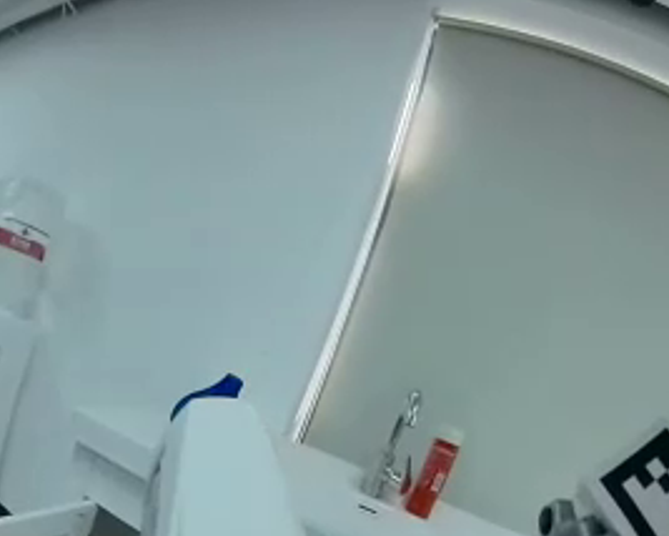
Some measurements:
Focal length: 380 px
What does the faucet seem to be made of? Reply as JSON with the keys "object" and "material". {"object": "faucet", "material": "metal"}
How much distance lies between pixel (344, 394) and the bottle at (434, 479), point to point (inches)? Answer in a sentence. A string stretched from pixel (344, 394) to the bottle at (434, 479) would measure 15.2 inches.
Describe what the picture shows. A tilted view of a bathroom-like area shows a white sink with a faucet and a red container beside it, a large mirror-like panel with a shiny edge, a pale wall, and part of a black-and-white marker at the lower right.
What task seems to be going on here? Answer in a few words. Possibly a bathroom sink task
